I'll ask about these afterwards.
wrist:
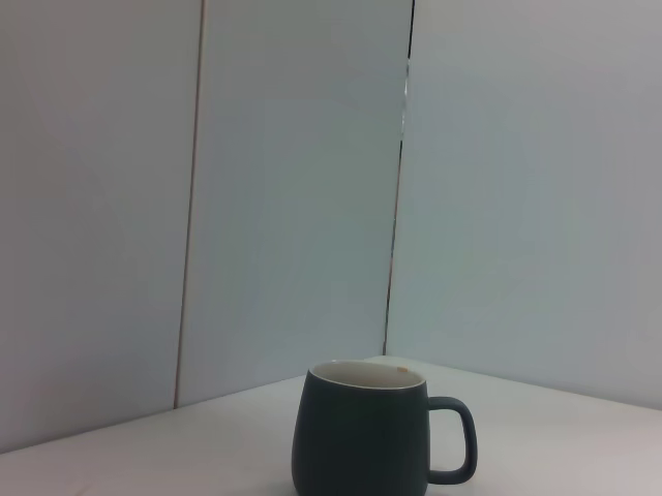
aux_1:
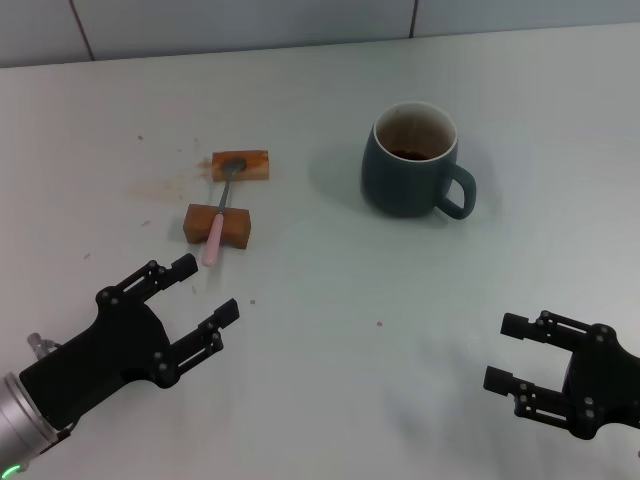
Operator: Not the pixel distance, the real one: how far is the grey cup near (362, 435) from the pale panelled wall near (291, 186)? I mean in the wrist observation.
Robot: 39.1 centimeters.
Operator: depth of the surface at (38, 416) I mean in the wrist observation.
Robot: 49.7 centimeters.
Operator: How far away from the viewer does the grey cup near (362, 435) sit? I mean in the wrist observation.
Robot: 38.1 centimeters.
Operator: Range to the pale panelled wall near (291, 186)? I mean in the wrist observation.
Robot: 72.0 centimeters.
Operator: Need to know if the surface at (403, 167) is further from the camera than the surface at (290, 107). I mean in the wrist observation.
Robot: Yes.
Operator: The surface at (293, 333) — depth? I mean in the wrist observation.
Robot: 75.2 centimeters.
